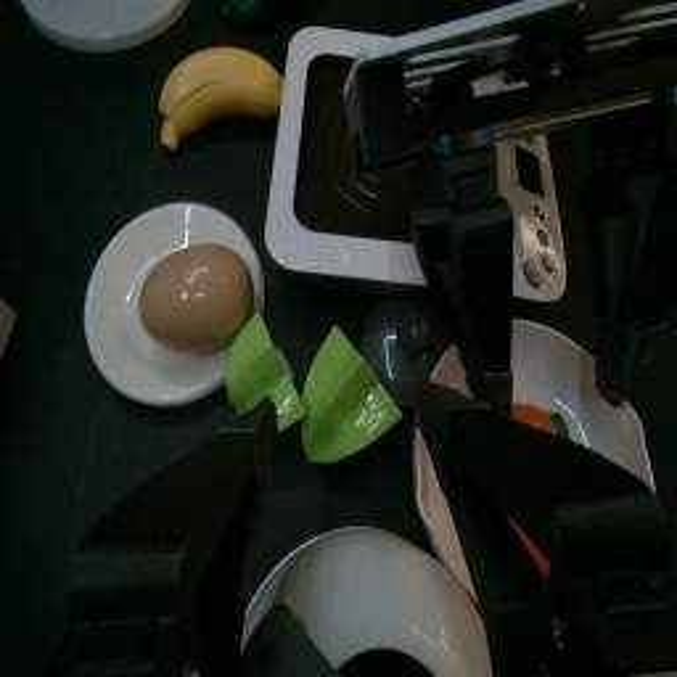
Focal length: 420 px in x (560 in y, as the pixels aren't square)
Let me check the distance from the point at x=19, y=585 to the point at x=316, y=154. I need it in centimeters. 20.3 cm
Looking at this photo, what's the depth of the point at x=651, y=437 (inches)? 8.4 in
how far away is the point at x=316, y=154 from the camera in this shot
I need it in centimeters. 22.0 cm
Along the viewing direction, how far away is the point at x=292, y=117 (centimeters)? 22.2 cm
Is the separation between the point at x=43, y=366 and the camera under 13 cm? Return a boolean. false
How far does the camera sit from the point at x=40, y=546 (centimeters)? 18.2 cm
